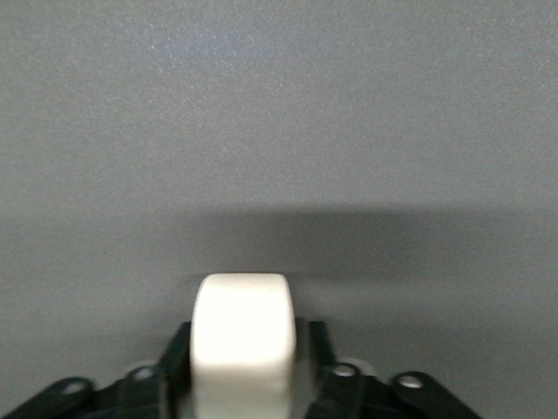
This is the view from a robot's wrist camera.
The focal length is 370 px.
depth separation point 220,340 to point 246,72: 0.021 m
depth separation point 80,29 to point 514,365: 0.023 m
camera range to the bun near 243,352: 0.120 m
point 269,135 to the bun near 243,352 dist: 0.081 m
camera depth of point 322,28: 0.140 m
distance from camera to point 269,135: 0.146 m
camera depth of point 249,137: 0.146 m
